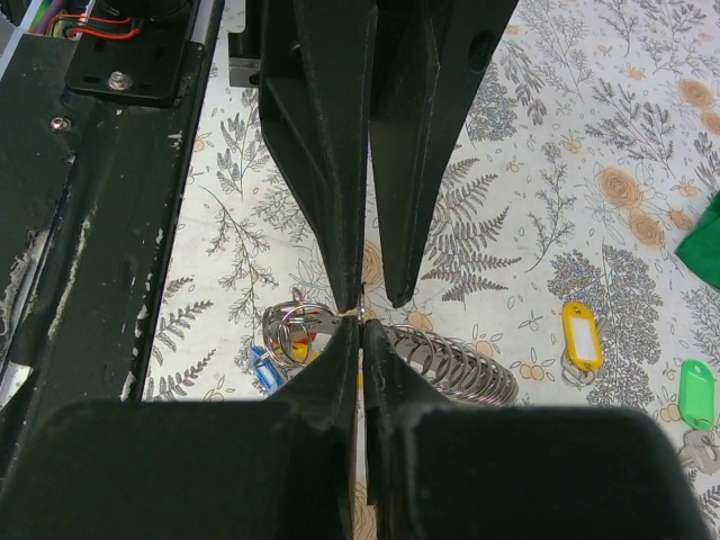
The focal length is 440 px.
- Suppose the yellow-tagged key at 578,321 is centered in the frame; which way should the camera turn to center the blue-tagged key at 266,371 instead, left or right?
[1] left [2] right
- [1] left
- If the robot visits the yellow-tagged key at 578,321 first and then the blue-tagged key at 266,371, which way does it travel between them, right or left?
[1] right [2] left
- [2] left
